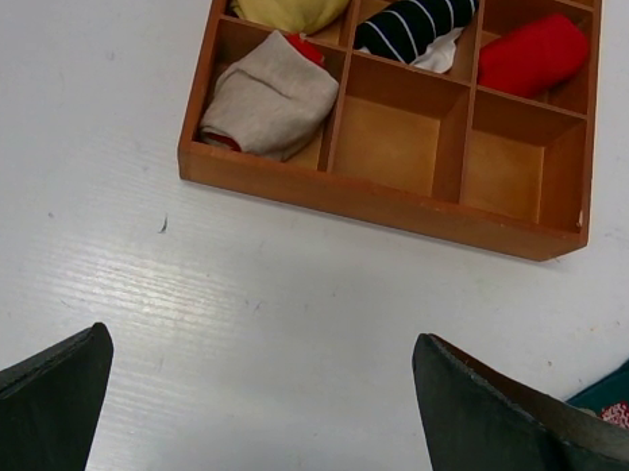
Prompt: If the wooden box at <439, 155> were pushed directly away from the centre of the photo, which way would it move in the image, left or right?
Response: right

Prompt: The wooden box at <439, 155> would fall on which page of a book spread, left or right, if the image is printed mirrored?
Response: left

